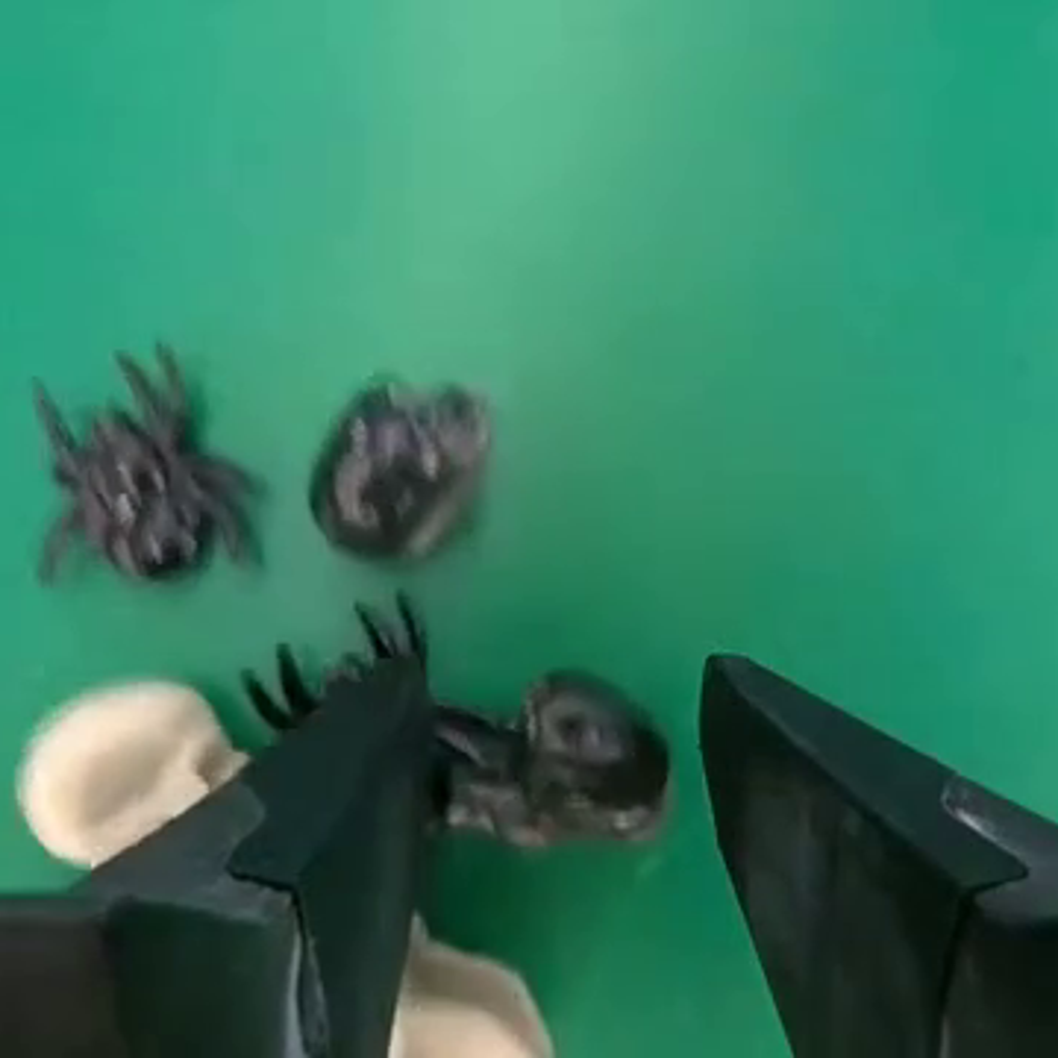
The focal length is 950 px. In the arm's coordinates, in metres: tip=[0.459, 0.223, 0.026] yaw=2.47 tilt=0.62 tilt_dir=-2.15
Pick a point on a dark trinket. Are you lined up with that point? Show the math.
Dark trinket: pixel (553, 756)
Where the gripper would land, going straight down: (564, 701)
Offset right in the picture ~ -0.001 m
Offset up in the picture ~ -0.006 m
Picture right, in the arm's axes = (cos(yaw), sin(yaw)) = (cos(2.47), sin(2.47)) = (-0.783, 0.622)
Picture up, in the arm's axes = (-sin(yaw), cos(yaw)) = (-0.622, -0.783)
Move = offset right * picture right + offset up * picture up = -0.001 * (-0.783, 0.622) + (-0.006) * (-0.622, -0.783) = (0.005, 0.004) m
New position = tip + move = (0.459, 0.223) + (0.005, 0.004) = (0.464, 0.227) m
Length of the move = sqrt(0.005**2 + 0.004**2) = 0.006 m
Lined up (within 0.02 m)? 0.006 < 0.02, so yes
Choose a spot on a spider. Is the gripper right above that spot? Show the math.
Spider: pixel (139, 483)
Where the gripper would land, going straight down: (564, 701)
Offset right in the picture ~ -0.048 m
Offset up in the picture ~ 0.025 m
Picture right, in the arm's axes = (cos(yaw), sin(yaw)) = (cos(2.47), sin(2.47)) = (-0.783, 0.622)
Picture up, in the arm's axes = (-sin(yaw), cos(yaw)) = (-0.622, -0.783)
Move = offset right * picture right + offset up * picture up = -0.048 * (-0.783, 0.622) + 0.025 * (-0.622, -0.783) = (0.022, -0.049) m
New position = tip + move = (0.459, 0.223) + (0.022, -0.049) = (0.481, 0.174) m
Length of the move = sqrt(0.022**2 + (-0.049)**2) = 0.054 m
Lined up (within 0.02 m)? 0.054 >= 0.02, so no
